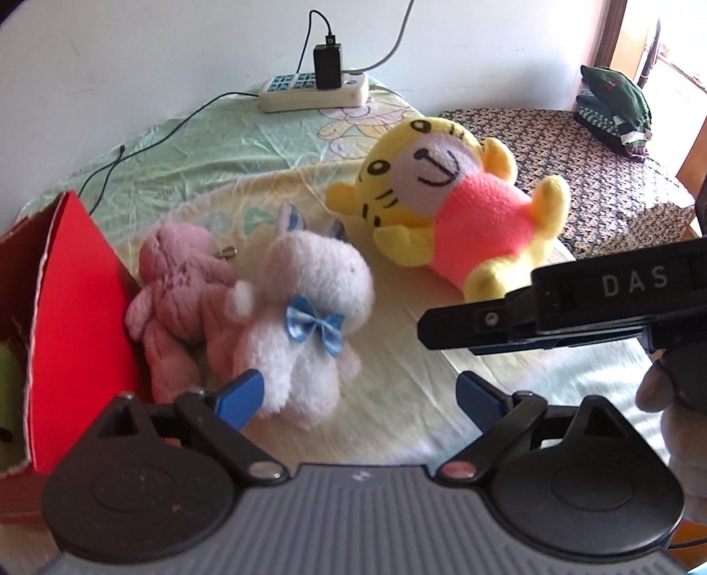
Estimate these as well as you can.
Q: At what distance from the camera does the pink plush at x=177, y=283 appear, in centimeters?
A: ~21 centimeters
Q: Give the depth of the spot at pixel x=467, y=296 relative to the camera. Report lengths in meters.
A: ~0.21 meters
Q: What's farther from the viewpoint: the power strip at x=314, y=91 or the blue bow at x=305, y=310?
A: The power strip
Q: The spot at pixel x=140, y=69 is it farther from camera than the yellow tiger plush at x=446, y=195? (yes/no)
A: Yes
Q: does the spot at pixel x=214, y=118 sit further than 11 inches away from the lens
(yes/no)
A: Yes
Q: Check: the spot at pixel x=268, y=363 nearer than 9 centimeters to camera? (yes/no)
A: No
